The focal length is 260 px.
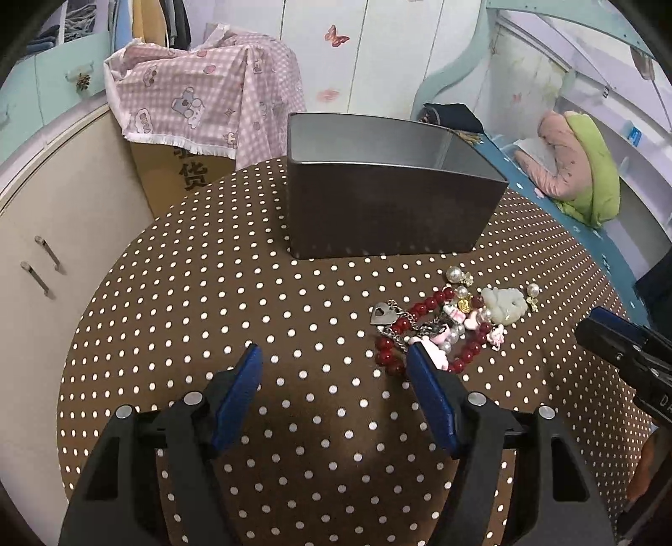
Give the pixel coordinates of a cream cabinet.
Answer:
(51,219)

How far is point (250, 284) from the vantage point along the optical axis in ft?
0.495

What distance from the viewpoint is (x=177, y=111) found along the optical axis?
495mm

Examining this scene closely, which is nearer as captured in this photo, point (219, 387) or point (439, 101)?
point (219, 387)

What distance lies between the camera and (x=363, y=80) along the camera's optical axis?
3.611ft

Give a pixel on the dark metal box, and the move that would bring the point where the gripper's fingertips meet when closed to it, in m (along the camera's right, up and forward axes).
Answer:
[391, 219], offset (0.032, 0.072, 0.020)

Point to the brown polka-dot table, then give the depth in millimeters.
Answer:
(210,315), 135 millimeters

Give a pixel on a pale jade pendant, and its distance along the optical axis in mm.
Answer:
[504, 307], 150 mm

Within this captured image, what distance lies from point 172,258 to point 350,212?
0.414 feet

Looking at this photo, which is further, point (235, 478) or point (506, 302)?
point (506, 302)

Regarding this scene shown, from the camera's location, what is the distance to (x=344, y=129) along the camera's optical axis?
0.603 feet

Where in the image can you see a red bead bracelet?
(433, 300)

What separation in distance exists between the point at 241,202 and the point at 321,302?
11.7cm

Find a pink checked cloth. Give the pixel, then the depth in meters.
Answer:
(198, 97), 0.474 meters

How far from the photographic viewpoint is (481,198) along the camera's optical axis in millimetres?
145

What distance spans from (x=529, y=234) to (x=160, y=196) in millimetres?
1017

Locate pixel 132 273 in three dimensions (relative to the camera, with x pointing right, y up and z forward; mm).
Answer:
(-147, 6, 144)

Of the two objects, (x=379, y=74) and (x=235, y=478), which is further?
(x=379, y=74)

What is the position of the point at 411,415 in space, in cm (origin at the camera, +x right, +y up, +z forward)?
(3.7, -6.6, 11.3)

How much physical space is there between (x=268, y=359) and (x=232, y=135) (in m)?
0.652

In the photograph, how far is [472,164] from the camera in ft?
0.564

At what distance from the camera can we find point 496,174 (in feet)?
0.489

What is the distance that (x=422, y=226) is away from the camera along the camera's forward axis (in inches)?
6.25
